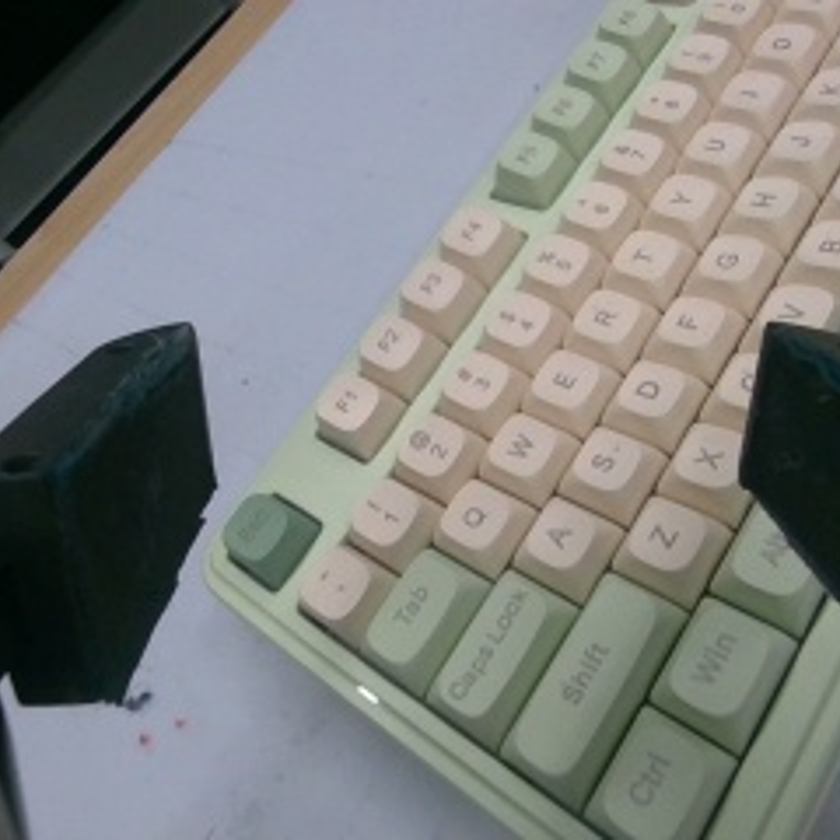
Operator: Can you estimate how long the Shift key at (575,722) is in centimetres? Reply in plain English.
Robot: Around 3.9 centimetres long.
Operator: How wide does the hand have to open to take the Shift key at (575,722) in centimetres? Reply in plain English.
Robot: About 1.7 centimetres across.
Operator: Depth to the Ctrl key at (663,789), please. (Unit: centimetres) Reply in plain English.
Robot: The camera is 12.6 centimetres from the Ctrl key at (663,789).
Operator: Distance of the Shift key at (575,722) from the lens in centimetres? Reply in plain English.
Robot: Roughly 13.6 centimetres from the viewpoint.
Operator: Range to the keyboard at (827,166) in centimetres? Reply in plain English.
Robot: The depth is 17.8 centimetres.
